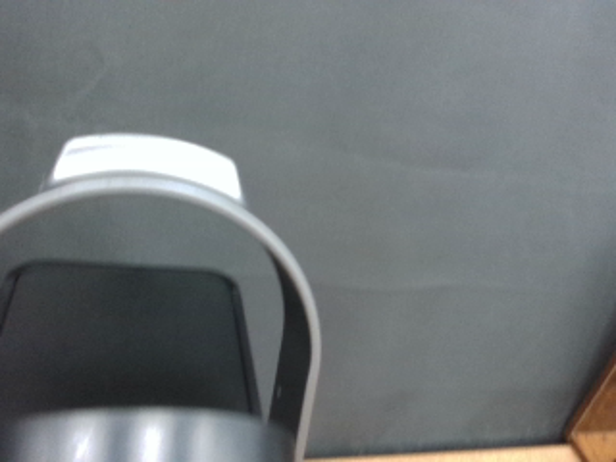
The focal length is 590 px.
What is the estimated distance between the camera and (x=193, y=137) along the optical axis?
1.512 ft

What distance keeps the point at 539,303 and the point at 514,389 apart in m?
0.12

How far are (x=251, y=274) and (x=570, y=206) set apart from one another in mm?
342

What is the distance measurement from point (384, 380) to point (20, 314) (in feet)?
1.42

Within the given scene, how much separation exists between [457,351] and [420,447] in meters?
0.13

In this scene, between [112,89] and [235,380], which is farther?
[112,89]

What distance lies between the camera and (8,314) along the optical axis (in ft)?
0.91

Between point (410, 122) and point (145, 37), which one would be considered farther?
point (410, 122)

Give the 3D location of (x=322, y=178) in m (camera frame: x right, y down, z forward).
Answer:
(0.004, -0.046, 0.517)

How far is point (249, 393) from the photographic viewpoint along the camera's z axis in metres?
0.27

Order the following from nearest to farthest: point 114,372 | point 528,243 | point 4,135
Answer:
point 114,372
point 4,135
point 528,243

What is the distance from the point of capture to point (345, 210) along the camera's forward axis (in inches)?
21.08

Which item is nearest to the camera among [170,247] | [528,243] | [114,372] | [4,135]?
[114,372]

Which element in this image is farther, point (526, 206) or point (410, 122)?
point (526, 206)

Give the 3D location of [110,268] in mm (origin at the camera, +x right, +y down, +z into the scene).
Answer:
(-113, 21, 325)

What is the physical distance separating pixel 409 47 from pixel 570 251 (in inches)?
12.11

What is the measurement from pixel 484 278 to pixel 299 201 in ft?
0.77

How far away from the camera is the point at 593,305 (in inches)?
27.20

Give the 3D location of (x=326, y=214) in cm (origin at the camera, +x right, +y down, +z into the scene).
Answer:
(0.8, -1.4, 53.1)

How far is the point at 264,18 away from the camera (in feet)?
1.46

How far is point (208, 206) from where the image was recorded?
6.87 inches

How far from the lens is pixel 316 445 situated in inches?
25.46

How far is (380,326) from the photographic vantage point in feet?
1.98
